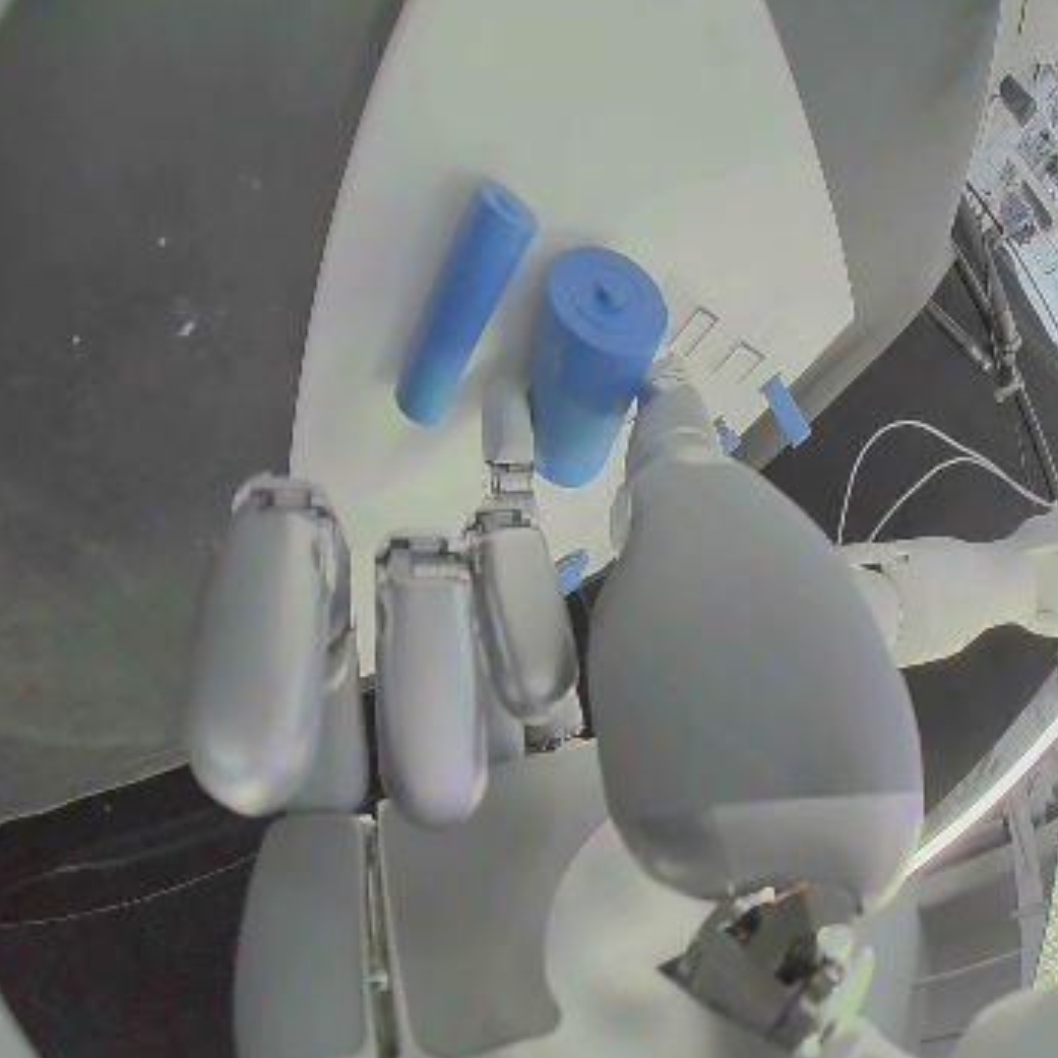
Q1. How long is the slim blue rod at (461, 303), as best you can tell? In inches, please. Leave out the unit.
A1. 1.9

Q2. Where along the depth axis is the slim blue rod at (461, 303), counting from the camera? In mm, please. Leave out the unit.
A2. 79

